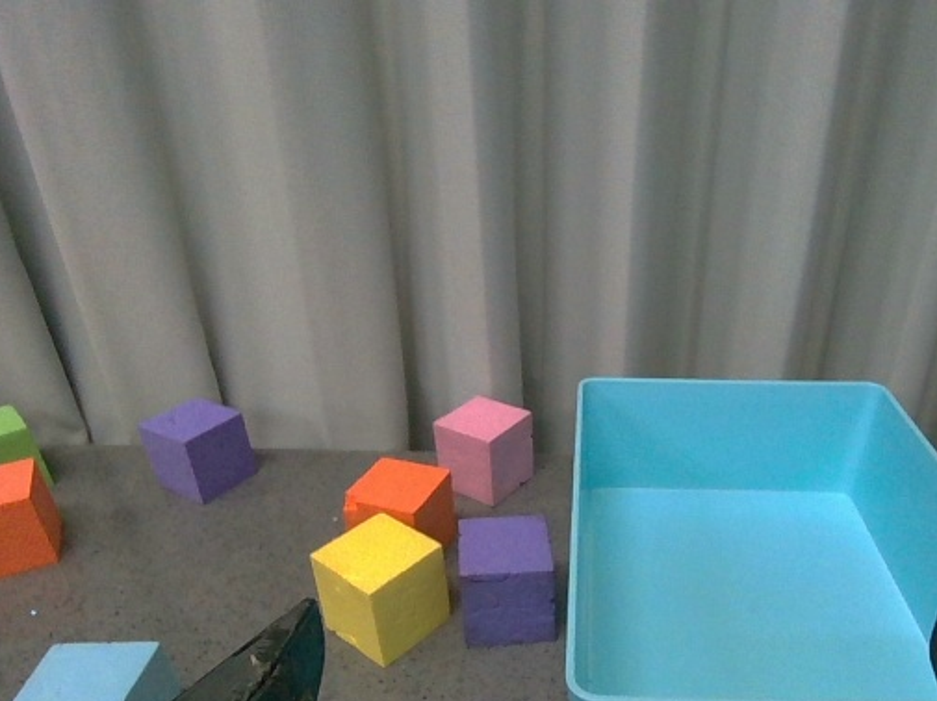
Question: gripper has to go right for the smooth block at x=88, y=694?
a) No b) Yes
Answer: a

Question: In the camera on the hand, the smooth block at x=88, y=694 is how much up or down from the gripper center line?
a) up by 21.4cm b) down by 21.4cm
Answer: b

Question: The smooth block at x=88, y=694: still ahead of the fingertips after they advance 30cm in the direction they face?
a) Yes b) No
Answer: b

